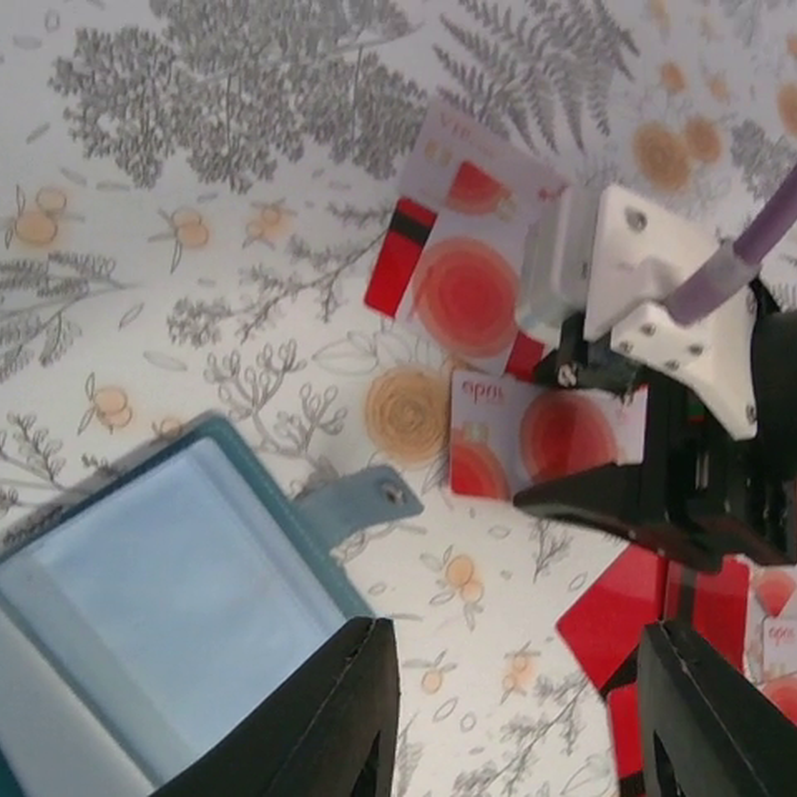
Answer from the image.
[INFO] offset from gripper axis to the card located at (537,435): 8 mm to the right, 79 mm down.
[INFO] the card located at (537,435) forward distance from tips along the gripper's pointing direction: 210 mm.
